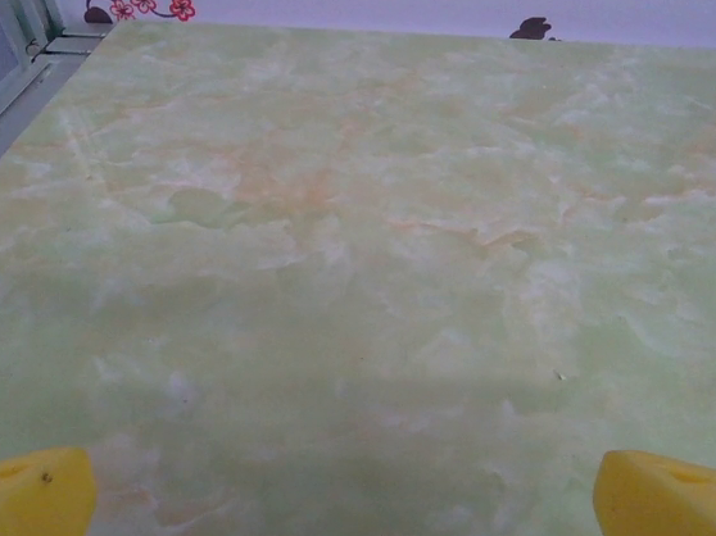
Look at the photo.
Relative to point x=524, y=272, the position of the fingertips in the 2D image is lower.
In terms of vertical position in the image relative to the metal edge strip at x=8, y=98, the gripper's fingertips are further down.
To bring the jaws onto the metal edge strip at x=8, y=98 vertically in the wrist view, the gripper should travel 0.019 metres up.
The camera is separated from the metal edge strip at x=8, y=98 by 0.334 metres.
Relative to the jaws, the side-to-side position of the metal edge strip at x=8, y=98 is 0.227 metres left.
